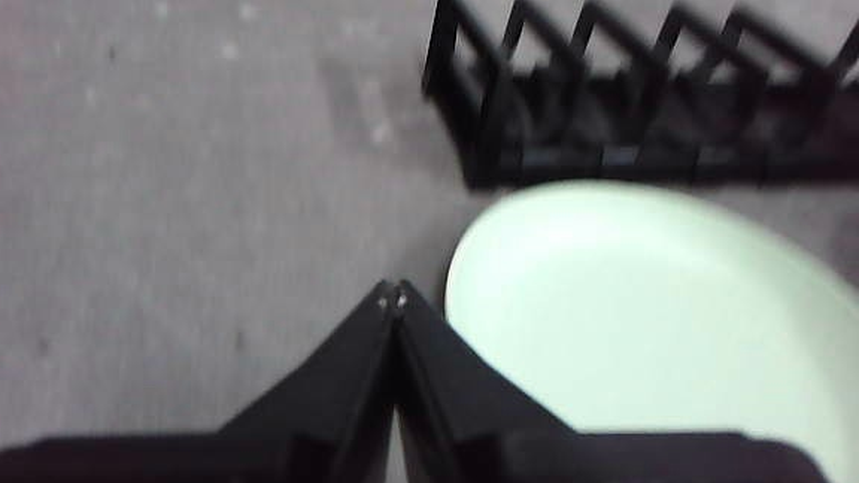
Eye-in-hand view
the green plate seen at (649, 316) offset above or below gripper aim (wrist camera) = Down by 10.1 cm
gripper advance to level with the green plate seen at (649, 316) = 15.2 cm
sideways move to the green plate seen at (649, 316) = Right by 11.7 cm
